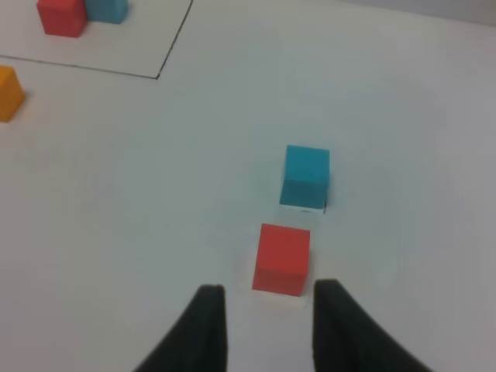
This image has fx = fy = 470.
Suppose the robot is aiming for the blue block at (307, 173) but is positioned above the orange block at (12, 96) by mistake. To fix this, should it move right or left?
Right.
Suppose the robot spins its wrist half a turn around the camera's viewing axis. Would the orange block at (12, 96) then appear left or right of the red block at (281, 270)?
Right.
